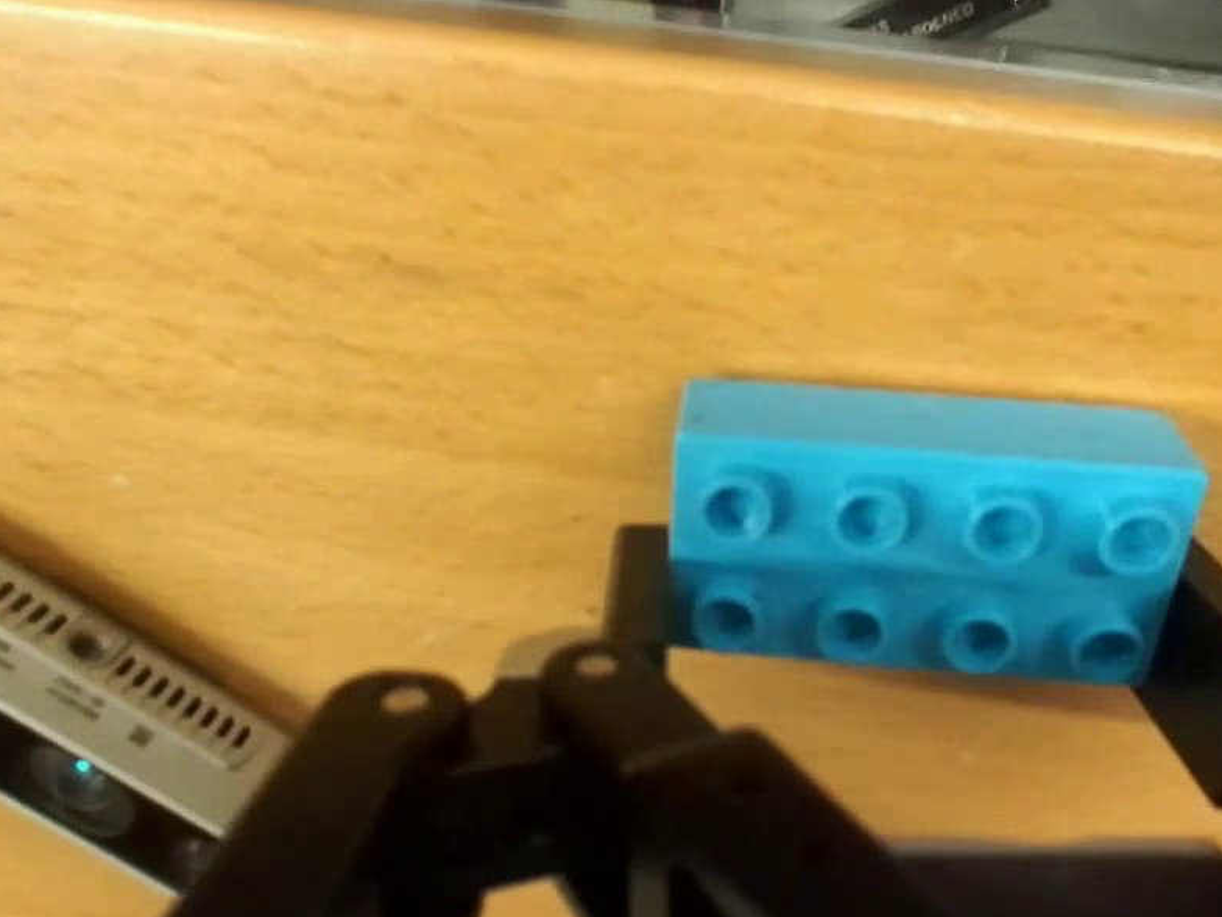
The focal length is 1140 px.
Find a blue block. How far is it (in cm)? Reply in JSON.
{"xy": [934, 527], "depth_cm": 14.8}
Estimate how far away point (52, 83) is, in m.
0.159
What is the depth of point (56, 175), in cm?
16.5
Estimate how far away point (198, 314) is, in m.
0.173
